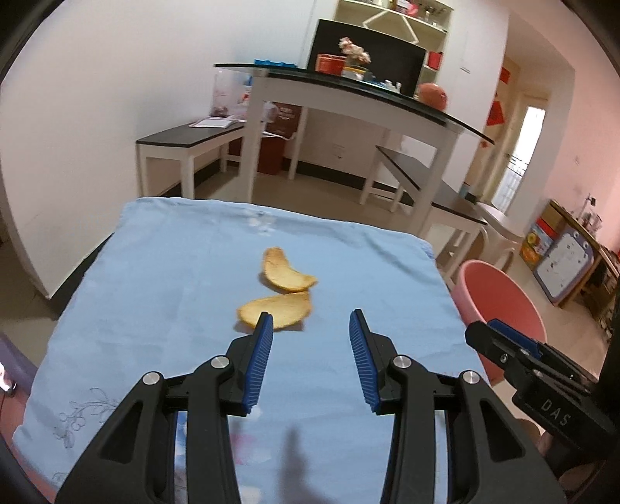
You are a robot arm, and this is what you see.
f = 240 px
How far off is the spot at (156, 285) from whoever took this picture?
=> The camera is 23.1 cm from the spot at (156, 285).
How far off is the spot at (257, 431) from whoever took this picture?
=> The camera is 14.8 cm from the spot at (257, 431).
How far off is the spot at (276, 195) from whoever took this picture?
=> The camera is 151.7 cm from the spot at (276, 195).
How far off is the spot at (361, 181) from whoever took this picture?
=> The camera is 186.4 cm from the spot at (361, 181).
